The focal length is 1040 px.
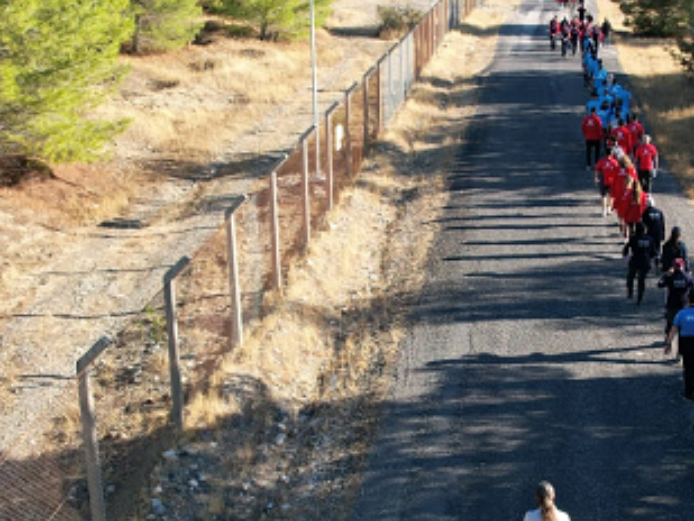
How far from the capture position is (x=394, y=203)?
2353 cm

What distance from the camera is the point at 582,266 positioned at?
1755cm

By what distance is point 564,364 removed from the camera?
13490mm

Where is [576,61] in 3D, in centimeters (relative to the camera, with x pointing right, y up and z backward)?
(952, 819, -4303)

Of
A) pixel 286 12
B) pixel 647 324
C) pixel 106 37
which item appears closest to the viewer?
pixel 647 324

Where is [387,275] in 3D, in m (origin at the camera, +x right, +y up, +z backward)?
(0.74, -0.27, -18.36)

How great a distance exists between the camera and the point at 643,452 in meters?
11.0

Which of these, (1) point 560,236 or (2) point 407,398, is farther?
(1) point 560,236

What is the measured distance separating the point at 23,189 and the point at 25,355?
903 cm

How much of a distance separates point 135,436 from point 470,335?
4952 millimetres

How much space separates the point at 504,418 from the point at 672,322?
2.90 metres

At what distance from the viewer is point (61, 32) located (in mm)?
23364

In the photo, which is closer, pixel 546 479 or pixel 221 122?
pixel 546 479

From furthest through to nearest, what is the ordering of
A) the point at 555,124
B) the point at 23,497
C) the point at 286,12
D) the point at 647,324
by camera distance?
1. the point at 286,12
2. the point at 555,124
3. the point at 647,324
4. the point at 23,497

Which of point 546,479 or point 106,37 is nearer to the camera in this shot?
point 546,479

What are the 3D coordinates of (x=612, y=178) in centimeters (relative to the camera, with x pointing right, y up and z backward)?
(474, 147, -1834)

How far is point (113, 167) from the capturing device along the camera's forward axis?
2754cm

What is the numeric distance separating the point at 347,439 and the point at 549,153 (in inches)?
637

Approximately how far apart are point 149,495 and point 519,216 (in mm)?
12014

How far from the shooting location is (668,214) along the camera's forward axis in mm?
21142

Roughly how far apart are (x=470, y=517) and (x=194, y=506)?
9.60 ft

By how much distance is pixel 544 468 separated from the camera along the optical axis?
35.3ft

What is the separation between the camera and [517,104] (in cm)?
3411
